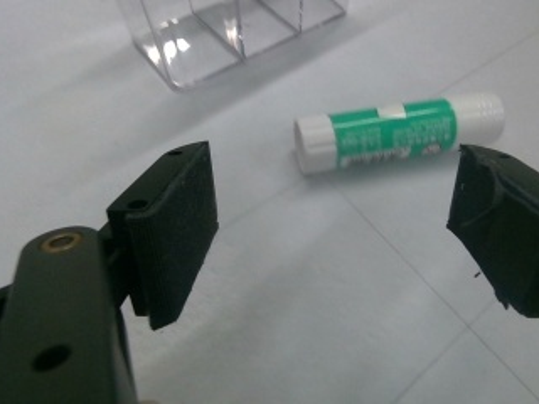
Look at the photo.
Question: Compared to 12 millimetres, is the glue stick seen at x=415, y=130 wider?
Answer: yep

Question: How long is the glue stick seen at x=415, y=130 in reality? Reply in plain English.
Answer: It's 97 millimetres long.

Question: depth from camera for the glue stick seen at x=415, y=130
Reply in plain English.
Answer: It's about 162 millimetres away.

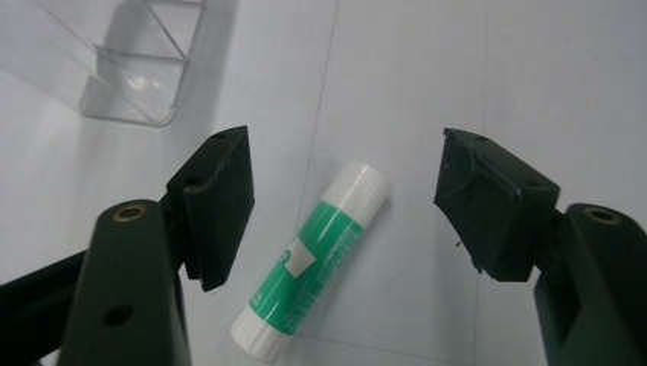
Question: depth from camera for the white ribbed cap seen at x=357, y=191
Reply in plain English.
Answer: It's about 151 millimetres away.

